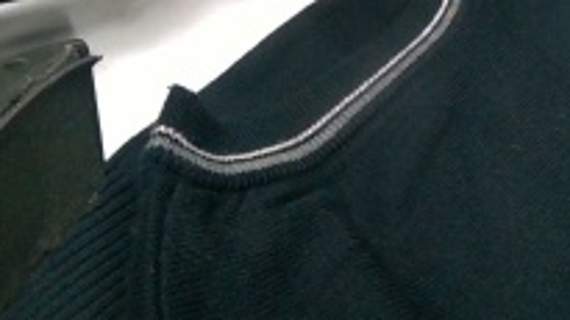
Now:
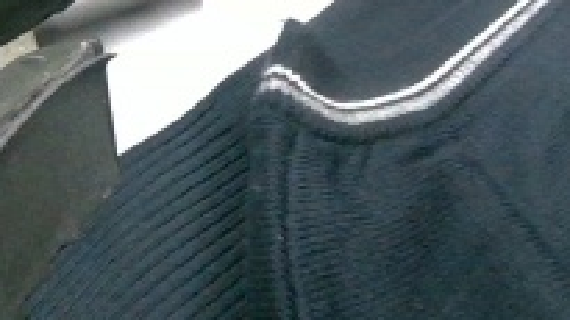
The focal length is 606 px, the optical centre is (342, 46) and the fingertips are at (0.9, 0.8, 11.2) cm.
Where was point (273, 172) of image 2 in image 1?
[151, 216]
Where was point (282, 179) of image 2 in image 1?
[158, 222]
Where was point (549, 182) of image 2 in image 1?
[402, 218]
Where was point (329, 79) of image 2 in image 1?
[210, 135]
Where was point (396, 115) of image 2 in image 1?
[270, 165]
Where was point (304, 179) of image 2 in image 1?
[179, 221]
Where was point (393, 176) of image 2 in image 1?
[260, 217]
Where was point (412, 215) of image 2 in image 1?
[273, 249]
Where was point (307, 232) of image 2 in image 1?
[177, 265]
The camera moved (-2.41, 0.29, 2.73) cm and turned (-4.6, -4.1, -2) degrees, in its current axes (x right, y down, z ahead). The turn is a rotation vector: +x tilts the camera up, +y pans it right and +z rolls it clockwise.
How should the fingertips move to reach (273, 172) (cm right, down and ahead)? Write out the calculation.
In image 1: (151, 216)
Lens distortion: small
With the camera's turn undone = (151, 216) rotated by (4.6, 4.1, 2) degrees = (196, 156)
Parallax in x = 196 - 273 = -77 px
Pixels from centre = 196 - 342 = -146 px
Depth = (focal length × move right - pixels from centre × move ahead) / parallax = (606 × (-2.41) - (-146) × 2.73) / (-77) = (-1460.46 - (-398.58)) / (-77) = -1061.88 / (-77) = 13.8 cm
Right of the camera = (x - centre x) × depth / focal length = (273 - 342) × 13.8 / 606 = -1.6 cm
Down from the camera = (y - centre y) × depth / focal length = (172 - 46) × 13.8 / 606 = 2.9 cm
Offset = (right, down, depth) - fingertips = (-1.6, 2.9, 13.8) - (0.9, 0.8, 11.2) = (-2.5, 2.1, 2.6) cm
Between the fingers? no
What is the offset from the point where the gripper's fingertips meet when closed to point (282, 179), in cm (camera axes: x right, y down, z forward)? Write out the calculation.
In image 1: (158, 222)
Lens distortion: small
With the camera's turn undone = (158, 222) rotated by (4.6, 4.1, 2) degrees = (203, 162)
Parallax in x = 203 - 282 = -79 px
Pixels from centre = 203 - 342 = -139 px
Depth = (focal length × move right - pixels from centre × move ahead) / parallax = (606 × (-2.41) - (-139) × 2.73) / (-79) = (-1460.46 - (-379.47)) / (-79) = -1080.99 / (-79) = 13.7 cm
Right of the camera = (x - centre x) × depth / focal length = (282 - 342) × 13.7 / 606 = -1.4 cm
Down from the camera = (y - centre y) × depth / focal length = (179 - 46) × 13.7 / 606 = 3.0 cm
Offset = (right, down, depth) - fingertips = (-1.4, 3.0, 13.7) - (0.9, 0.8, 11.2) = (-2.3, 2.2, 2.5) cm
Between the fingers? no
